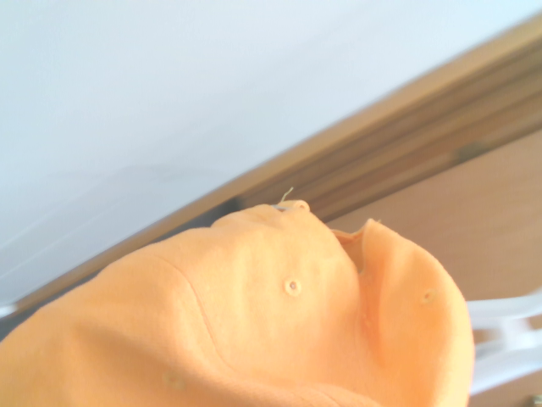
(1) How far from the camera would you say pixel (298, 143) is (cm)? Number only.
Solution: 85.5
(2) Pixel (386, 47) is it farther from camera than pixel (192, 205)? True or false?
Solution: false
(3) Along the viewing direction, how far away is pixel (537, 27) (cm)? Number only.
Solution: 67.4
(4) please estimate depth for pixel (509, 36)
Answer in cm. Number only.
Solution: 68.8
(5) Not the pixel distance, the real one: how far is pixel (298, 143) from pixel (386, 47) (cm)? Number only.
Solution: 22.9
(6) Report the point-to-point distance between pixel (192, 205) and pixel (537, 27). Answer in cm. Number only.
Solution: 62.7
